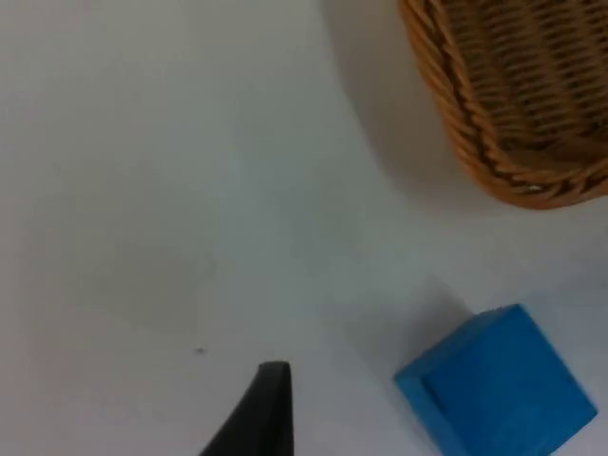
The spot at (591, 405) and the wicker basket at pixel (513, 104): which is further from the camera?
Answer: The wicker basket at pixel (513, 104).
The spot at (82, 189) and the spot at (473, 333): which is further from the camera?
Answer: The spot at (82, 189).
The spot at (338, 103) and the spot at (335, 426): which is further from the camera?
Answer: The spot at (338, 103).
the depth at the spot at (502, 293)? Round it. Write numbers in words.
Answer: Eleven inches.
So how far away from us is the spot at (328, 218) in this picture? Round it. Write numbers in words.
Answer: Eleven inches.
Say how far the wicker basket at pixel (513, 104) is from the spot at (82, 189). Round it. Write numbers in words.
Answer: Eight inches.
Please determine how far apart the spot at (335, 426) and the spot at (591, 405) are. Round it. Write numbers in words.
Answer: Four inches.
distance the spot at (328, 218) and the spot at (502, 293)
Round it. Write numbers in words.
Answer: Three inches.
